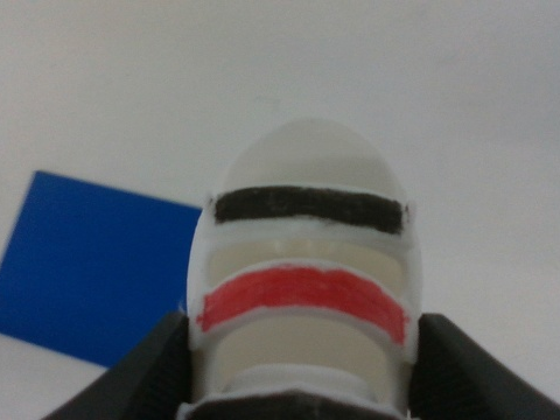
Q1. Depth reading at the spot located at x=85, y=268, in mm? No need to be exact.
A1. 308 mm.

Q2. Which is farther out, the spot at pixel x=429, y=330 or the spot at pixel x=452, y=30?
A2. The spot at pixel x=452, y=30.

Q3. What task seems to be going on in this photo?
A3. Possibly reaching or placing on a pale surface

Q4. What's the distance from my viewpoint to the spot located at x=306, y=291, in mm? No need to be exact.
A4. About 102 mm.

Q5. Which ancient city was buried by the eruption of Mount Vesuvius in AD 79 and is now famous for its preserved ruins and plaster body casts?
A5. Pompeii

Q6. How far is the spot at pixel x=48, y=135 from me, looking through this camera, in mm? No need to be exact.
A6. Around 344 mm.

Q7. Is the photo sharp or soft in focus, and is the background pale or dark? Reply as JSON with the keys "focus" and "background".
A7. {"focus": "soft", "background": "pale"}

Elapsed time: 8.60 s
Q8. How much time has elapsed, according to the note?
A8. The elapsed time is 8.60 s.

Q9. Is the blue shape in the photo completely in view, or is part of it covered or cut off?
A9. Part of the blue shape is covered or cut off.

